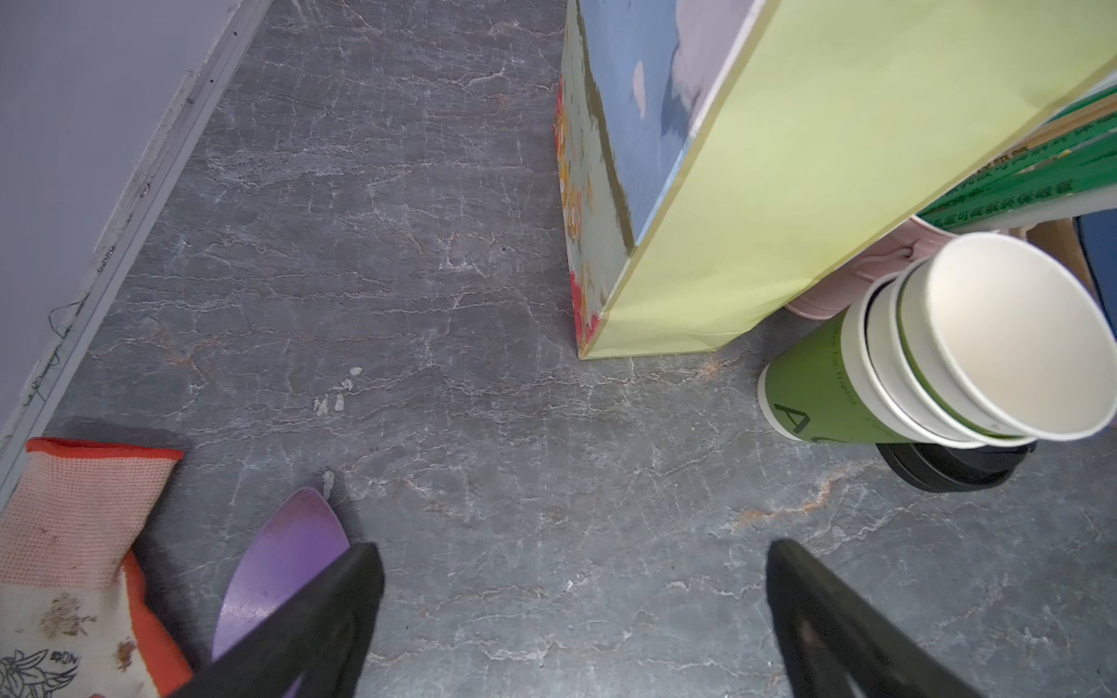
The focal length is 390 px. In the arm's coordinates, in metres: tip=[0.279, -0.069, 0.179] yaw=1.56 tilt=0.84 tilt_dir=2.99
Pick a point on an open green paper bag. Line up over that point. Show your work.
Open green paper bag: at (817, 182)
Going straight down, the gripper lands at: (521, 531)
Offset right in the image ≈ 0.086 m
Offset up in the image ≈ 0.109 m
Image right, in the arm's axes = (cos(yaw), sin(yaw)) = (cos(1.56), sin(1.56)) = (0.011, 1.000)
Image up, in the arm's axes = (-sin(yaw), cos(yaw)) = (-1.000, 0.011)
Move = offset right × image right + offset up × image up = 0.086 × (0.011, 1.000) + 0.109 × (-1.000, 0.011) = (-0.108, 0.087) m
New position = tip + move = (0.279, -0.069) + (-0.108, 0.087) = (0.171, 0.018) m
Length of the move = √((-0.108)² + 0.087²) = 0.139 m
Lined up to begin with (within 0.02 m)? 0.139 ≥ 0.02, so no
